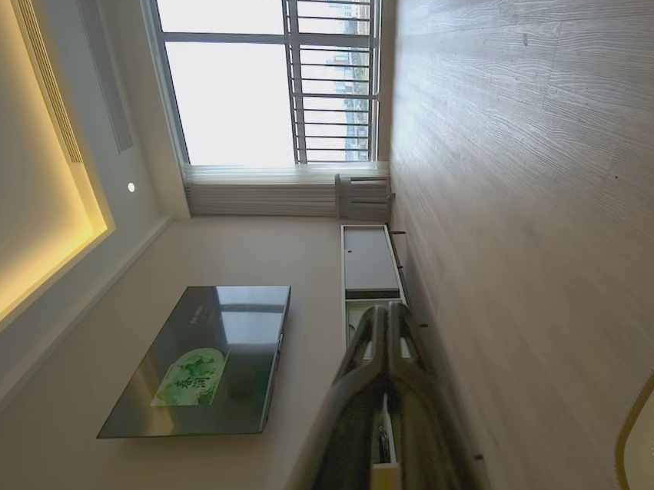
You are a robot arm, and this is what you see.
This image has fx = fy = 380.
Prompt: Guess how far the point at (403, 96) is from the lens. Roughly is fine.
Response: 289 centimetres

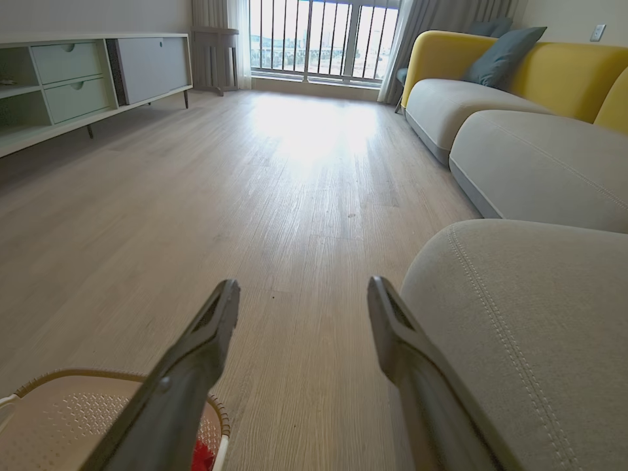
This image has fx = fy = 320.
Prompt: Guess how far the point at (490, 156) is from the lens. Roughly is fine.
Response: 119 centimetres

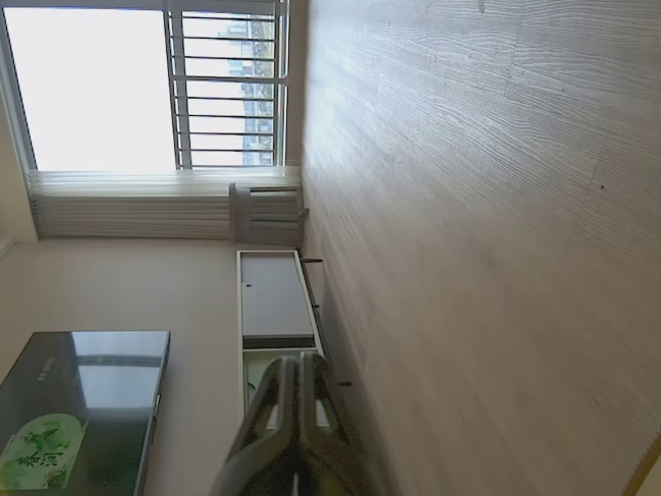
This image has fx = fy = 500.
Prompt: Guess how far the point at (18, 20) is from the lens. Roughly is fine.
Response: 382 centimetres

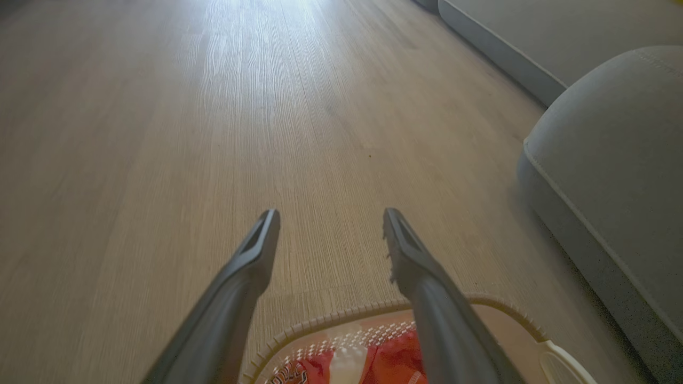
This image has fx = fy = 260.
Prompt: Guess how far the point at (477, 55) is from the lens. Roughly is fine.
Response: 116 centimetres

